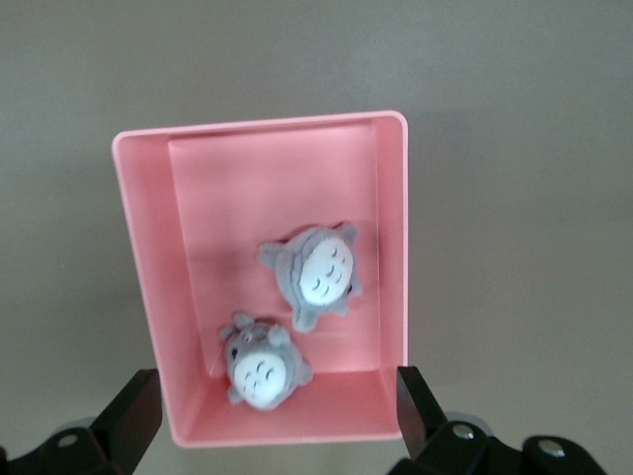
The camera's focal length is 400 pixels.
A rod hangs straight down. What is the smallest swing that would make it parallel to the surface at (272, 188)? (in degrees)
89
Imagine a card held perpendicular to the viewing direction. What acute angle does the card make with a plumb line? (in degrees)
72
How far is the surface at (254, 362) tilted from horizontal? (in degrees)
30
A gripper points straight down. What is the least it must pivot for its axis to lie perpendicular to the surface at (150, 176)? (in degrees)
86
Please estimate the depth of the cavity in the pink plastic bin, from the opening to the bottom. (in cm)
9.5
